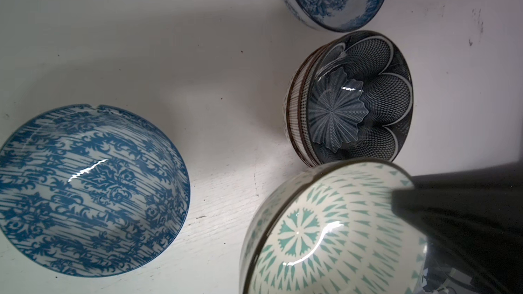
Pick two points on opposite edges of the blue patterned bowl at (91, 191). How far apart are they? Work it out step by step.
True span ≈ 11.5 cm
Edge pixels: (86, 276), (93, 107)
Span in the image = √((93 − 86)² + (276 − 107)²) = 169 px
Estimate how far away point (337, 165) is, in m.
0.101
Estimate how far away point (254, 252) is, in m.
0.090
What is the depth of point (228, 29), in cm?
22.7
